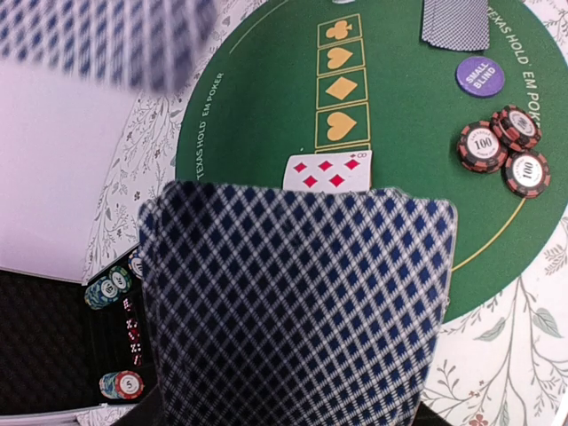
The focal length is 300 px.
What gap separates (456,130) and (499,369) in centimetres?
19.7

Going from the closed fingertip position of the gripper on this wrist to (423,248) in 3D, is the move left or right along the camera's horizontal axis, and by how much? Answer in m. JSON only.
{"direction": "right", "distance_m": 0.027}

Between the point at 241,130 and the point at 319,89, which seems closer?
the point at 319,89

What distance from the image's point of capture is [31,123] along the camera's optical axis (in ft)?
1.230

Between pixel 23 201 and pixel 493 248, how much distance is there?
2.071 feet

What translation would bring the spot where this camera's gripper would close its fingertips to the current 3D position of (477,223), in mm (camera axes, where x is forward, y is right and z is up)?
(107, 151, 41)

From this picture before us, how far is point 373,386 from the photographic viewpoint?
0.174 ft

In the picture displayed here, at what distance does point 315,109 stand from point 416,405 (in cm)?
29.1

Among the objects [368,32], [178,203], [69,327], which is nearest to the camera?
[178,203]

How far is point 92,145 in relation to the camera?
1.587 feet

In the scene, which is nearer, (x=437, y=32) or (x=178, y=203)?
(x=178, y=203)

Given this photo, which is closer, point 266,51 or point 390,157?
point 390,157

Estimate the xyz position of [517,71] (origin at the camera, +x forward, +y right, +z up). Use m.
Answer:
(0.200, 0.218, 0.127)

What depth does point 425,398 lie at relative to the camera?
188 millimetres

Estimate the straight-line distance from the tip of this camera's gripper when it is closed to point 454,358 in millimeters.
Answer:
173

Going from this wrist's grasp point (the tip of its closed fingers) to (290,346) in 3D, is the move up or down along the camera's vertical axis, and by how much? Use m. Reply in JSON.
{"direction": "up", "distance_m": 0.024}

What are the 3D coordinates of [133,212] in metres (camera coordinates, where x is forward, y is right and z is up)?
(0.434, -0.230, -0.006)

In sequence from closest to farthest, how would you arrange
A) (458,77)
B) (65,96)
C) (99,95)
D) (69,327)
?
(458,77), (69,327), (65,96), (99,95)

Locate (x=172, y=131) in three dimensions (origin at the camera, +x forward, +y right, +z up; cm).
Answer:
(43.0, -16.5, 11.7)

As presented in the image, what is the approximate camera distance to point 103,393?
328 millimetres

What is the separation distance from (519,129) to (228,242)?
237 mm

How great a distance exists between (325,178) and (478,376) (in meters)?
0.214

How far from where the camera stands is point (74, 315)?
37.6cm

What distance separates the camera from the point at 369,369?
5.4cm

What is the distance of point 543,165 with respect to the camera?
17.4 centimetres

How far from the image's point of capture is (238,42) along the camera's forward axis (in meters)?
0.405

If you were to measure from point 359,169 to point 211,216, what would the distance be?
8.45 inches
